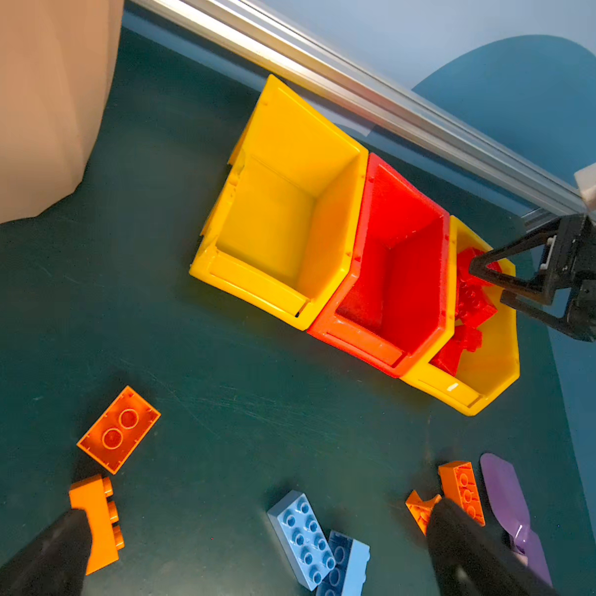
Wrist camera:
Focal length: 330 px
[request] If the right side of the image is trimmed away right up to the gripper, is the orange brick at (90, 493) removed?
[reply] no
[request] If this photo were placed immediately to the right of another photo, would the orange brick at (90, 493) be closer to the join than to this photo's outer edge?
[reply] yes
